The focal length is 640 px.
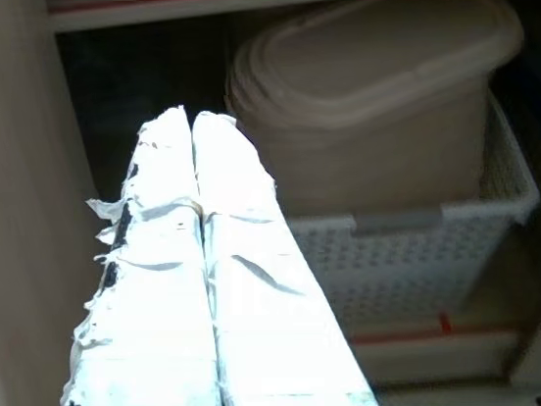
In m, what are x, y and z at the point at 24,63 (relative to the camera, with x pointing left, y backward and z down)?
(0.134, -0.332, -0.077)

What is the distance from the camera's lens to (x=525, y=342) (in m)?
0.702

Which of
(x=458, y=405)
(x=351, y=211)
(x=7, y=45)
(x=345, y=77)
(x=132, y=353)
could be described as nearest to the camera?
(x=132, y=353)

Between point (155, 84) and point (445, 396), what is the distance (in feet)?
1.956

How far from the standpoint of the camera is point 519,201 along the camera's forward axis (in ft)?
2.042

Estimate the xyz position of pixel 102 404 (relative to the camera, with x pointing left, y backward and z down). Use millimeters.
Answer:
(18, -68, 22)

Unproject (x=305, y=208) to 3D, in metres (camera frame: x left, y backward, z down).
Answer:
(-0.031, -0.623, 0.004)

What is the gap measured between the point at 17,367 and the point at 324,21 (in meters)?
0.418

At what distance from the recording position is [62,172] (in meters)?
0.409

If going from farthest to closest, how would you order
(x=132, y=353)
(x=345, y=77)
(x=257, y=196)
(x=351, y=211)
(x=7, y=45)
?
(x=351, y=211)
(x=345, y=77)
(x=7, y=45)
(x=257, y=196)
(x=132, y=353)

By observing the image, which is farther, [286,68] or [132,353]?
[286,68]

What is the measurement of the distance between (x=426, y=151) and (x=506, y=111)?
7.92 inches

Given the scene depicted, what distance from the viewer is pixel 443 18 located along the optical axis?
22.71 inches

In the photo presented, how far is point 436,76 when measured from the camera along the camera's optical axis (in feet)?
1.814

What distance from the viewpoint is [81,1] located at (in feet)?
1.477

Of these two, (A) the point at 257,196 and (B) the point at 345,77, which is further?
(B) the point at 345,77

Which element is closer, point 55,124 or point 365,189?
point 55,124

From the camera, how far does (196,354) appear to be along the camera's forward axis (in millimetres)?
76

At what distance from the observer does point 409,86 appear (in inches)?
21.48

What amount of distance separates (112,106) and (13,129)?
68.7cm

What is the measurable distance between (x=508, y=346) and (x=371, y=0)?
381 millimetres

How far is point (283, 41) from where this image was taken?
22.77 inches
